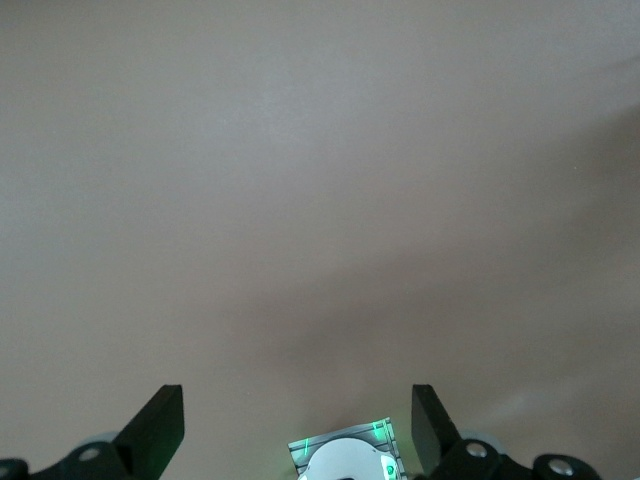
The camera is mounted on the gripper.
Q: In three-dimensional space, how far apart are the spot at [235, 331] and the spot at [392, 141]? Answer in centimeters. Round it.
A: 42
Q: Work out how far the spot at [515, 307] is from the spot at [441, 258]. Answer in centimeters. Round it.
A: 16
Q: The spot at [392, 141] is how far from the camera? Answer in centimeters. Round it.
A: 62
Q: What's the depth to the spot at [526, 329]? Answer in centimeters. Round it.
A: 69
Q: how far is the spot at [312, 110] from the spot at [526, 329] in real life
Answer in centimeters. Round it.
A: 53
